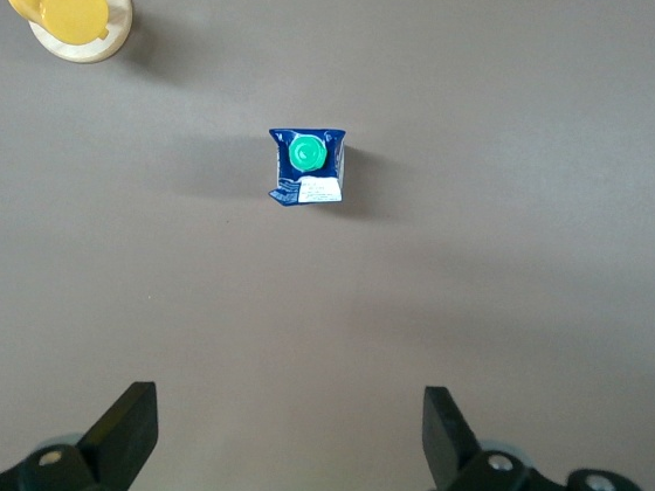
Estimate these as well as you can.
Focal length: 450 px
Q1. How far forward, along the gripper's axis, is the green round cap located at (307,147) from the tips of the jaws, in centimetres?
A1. Around 25.3cm

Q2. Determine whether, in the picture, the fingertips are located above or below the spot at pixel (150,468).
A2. Above

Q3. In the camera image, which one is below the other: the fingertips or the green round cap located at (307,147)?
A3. The fingertips

